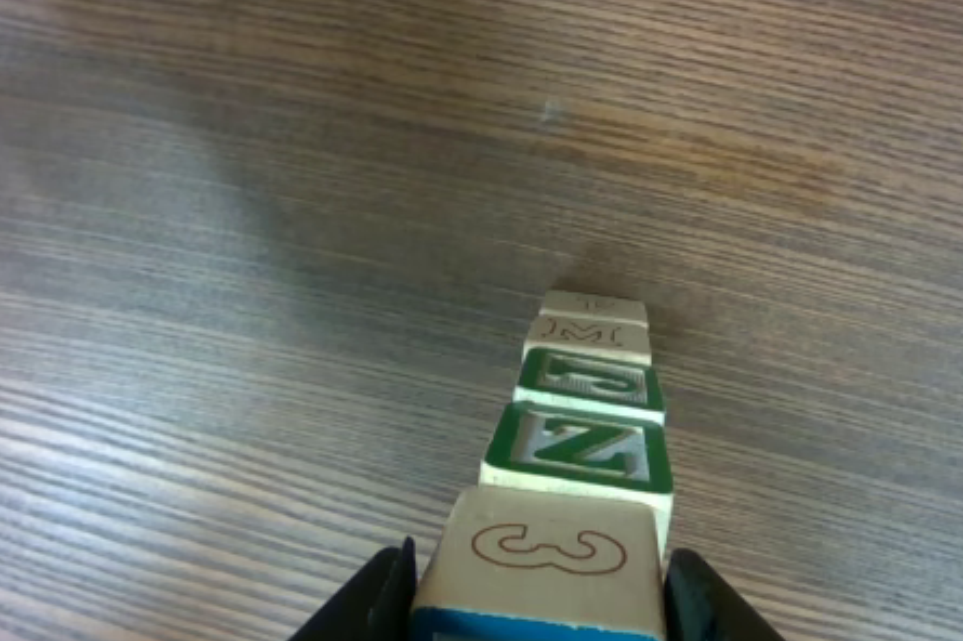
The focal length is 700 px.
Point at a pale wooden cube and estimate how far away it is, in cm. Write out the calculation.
Position in the image: (537, 611)
Endpoints: (414, 602), (661, 602)
Size in the image = 661 - 414 = 247 px
Real size ≈ 2.9 cm
Distance = focal length · real size / size in the image = 700 · 2.9 / 247 = 8.2 cm
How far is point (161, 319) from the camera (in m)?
0.238
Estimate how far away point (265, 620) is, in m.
0.263
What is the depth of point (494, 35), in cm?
20.6
